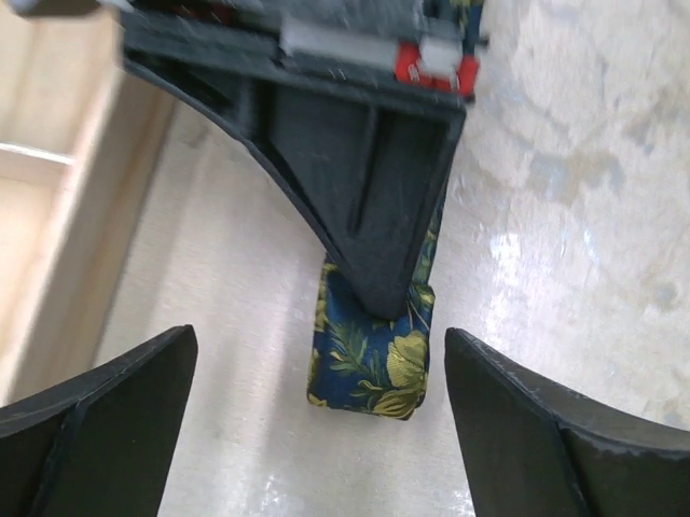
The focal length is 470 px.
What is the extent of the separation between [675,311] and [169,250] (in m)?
0.236

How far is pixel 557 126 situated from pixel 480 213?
62 mm

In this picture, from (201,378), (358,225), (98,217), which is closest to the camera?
(358,225)

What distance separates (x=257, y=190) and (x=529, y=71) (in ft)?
0.495

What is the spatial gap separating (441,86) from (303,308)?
0.405 ft

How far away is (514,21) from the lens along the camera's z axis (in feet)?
0.794

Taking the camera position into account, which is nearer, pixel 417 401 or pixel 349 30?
pixel 349 30

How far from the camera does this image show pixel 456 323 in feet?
0.692

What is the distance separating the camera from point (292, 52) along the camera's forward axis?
0.378ft

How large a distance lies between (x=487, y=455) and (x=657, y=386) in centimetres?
15.0

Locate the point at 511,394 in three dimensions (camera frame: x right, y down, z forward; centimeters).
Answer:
(3.3, 2.7, 9.2)

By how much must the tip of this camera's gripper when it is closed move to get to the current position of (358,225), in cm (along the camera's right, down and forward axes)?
(1.3, -3.6, 0.6)

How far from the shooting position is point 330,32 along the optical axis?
112 millimetres

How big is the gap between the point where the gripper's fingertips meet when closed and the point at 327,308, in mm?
17

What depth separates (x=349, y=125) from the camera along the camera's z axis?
137 mm

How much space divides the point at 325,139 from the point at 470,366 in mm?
78

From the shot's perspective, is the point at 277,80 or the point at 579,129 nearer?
the point at 277,80

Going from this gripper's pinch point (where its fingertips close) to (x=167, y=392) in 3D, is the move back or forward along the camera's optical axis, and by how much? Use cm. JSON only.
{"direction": "back", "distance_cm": 2.5}

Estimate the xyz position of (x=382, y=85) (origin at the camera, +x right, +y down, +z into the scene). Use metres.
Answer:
(0.009, -0.043, 0.115)

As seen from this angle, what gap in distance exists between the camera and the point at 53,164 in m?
0.180

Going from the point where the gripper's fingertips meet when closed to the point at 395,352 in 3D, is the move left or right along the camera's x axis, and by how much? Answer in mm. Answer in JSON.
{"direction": "right", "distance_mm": 26}

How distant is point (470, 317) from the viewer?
212 mm

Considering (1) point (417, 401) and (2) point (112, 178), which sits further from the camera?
(2) point (112, 178)

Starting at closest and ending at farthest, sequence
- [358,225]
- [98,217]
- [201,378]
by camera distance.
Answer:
[358,225]
[98,217]
[201,378]

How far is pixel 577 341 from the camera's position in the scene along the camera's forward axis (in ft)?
0.694

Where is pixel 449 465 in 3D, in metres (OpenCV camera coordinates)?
(0.045, 0.089, 0.199)

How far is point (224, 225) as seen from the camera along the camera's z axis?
21.6 centimetres
